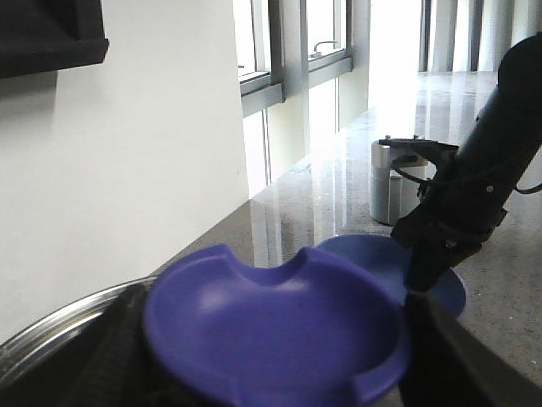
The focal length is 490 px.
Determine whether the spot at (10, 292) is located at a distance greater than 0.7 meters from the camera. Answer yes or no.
No

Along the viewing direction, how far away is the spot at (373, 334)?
0.104 meters

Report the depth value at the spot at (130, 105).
0.604 meters

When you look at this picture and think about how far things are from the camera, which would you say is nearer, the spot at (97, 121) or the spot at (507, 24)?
The spot at (97, 121)

